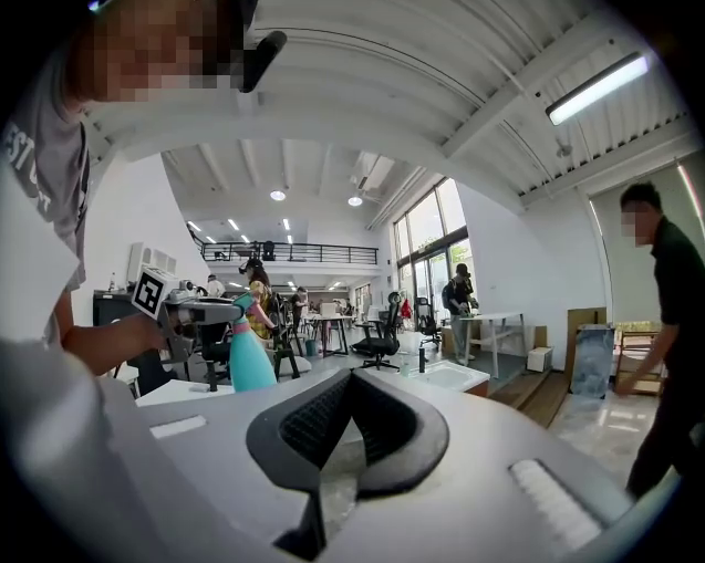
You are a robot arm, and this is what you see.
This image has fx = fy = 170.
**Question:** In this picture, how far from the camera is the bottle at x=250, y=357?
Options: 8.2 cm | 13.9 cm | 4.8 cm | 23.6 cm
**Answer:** 23.6 cm

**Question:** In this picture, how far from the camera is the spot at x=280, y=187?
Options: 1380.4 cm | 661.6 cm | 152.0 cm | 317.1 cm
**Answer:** 661.6 cm

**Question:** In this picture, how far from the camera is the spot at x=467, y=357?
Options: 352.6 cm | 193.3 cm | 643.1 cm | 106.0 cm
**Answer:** 193.3 cm

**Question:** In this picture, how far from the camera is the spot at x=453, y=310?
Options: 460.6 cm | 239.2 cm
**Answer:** 239.2 cm

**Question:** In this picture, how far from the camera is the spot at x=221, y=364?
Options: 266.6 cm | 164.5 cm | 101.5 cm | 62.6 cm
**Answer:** 164.5 cm

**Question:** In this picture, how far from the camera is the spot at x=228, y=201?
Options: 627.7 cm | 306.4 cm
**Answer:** 627.7 cm

